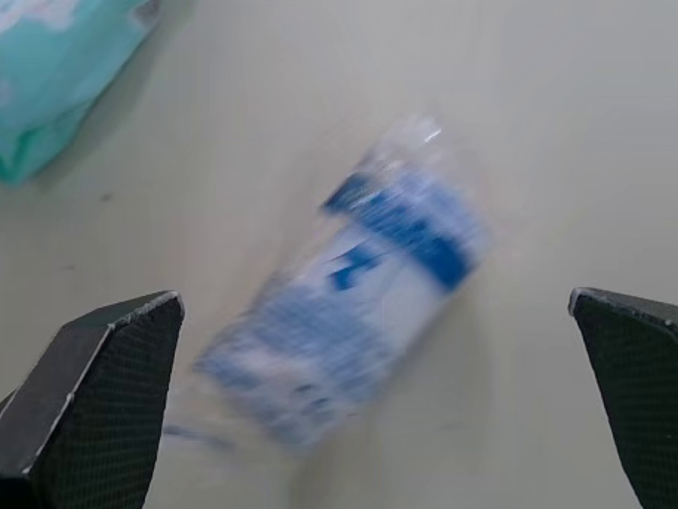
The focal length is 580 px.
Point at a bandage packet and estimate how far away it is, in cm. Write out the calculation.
Location: (308, 355)
Edge pixels: (289, 268), (400, 358)
Apparent size = √((400 - 289)² + (358 - 268)²) = 143 px
Real size ≈ 3.2 cm
Depth = focal length × real size / apparent size = 580 × 3.2 / 143 = 13.0 cm
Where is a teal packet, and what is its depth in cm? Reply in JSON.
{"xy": [46, 5], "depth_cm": 15.7}
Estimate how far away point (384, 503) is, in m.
0.124
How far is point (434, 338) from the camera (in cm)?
13.7
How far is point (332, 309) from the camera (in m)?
0.122
